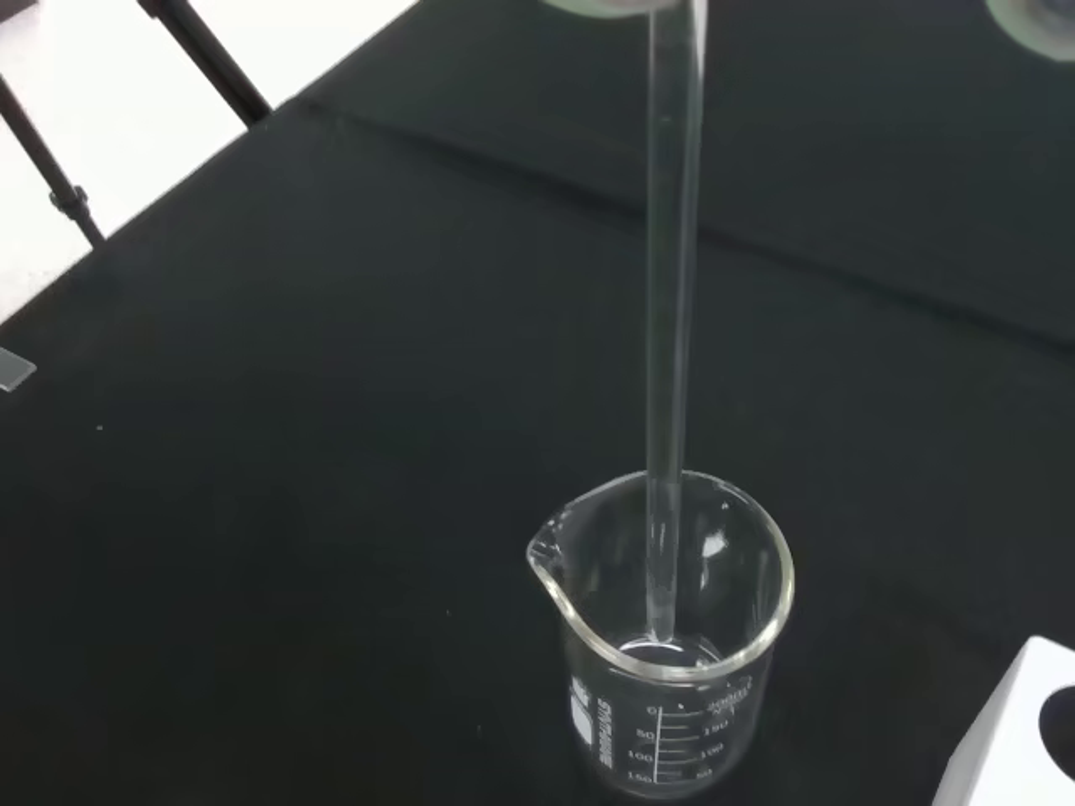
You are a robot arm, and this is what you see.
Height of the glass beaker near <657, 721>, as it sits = 9.7 centimeters
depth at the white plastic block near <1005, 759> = 25.8 centimeters
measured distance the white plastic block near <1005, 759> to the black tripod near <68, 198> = 109.9 centimeters
